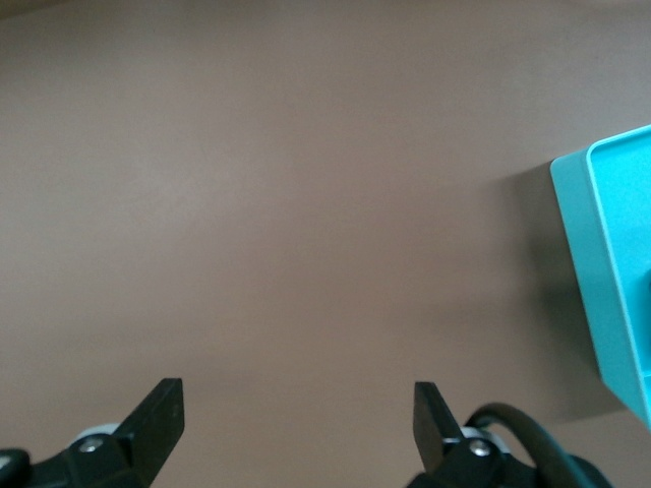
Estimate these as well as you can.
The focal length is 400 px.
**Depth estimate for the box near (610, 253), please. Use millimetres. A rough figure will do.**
Measured from the camera, the box near (610, 253) is 391 millimetres away.

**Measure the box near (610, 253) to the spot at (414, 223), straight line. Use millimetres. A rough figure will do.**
Taking depth into account, the box near (610, 253) and the spot at (414, 223) are 208 millimetres apart.

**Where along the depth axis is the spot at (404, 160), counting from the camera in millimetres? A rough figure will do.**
Along the camera's viewing axis, the spot at (404, 160) is 490 millimetres out.

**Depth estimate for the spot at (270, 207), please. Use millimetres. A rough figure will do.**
The scene depth at the spot at (270, 207) is 511 millimetres.

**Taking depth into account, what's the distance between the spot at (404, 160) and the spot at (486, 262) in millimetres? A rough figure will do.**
Straight-line distance, the spot at (404, 160) to the spot at (486, 262): 166 millimetres.

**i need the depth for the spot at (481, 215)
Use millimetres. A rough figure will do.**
The z-distance from the camera to the spot at (481, 215) is 490 millimetres.

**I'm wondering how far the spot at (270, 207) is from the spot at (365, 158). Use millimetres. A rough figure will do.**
The direct distance between the spot at (365, 158) and the spot at (270, 207) works out to 138 millimetres.

